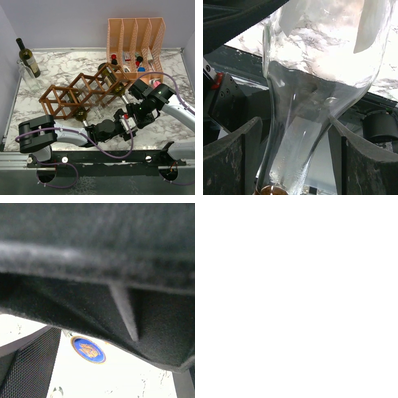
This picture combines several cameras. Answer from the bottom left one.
required lateral move for the blue-and-gold round emblem located at 88,349:
left
the blue-and-gold round emblem located at 88,349 depth estimate:
11 inches
